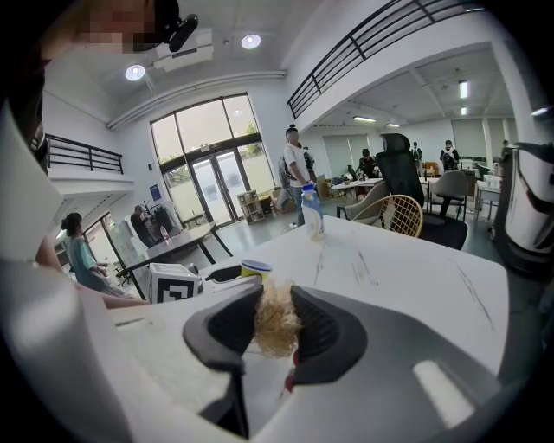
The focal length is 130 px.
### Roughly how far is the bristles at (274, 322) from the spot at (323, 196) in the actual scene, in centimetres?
Roughly 471.3 centimetres

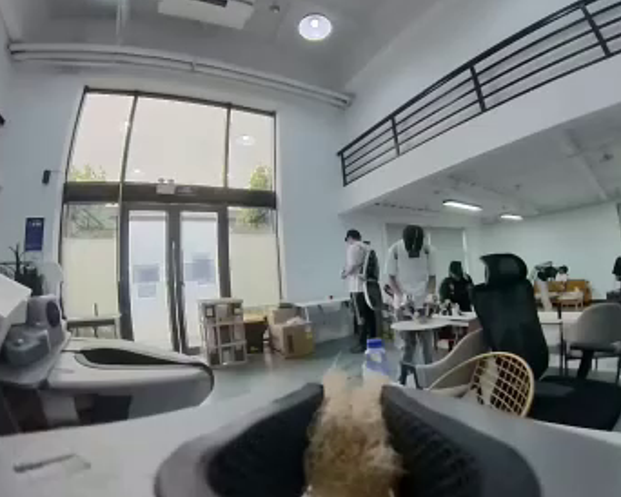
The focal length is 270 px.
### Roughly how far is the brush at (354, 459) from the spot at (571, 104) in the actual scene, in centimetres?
Roughly 314.1 centimetres

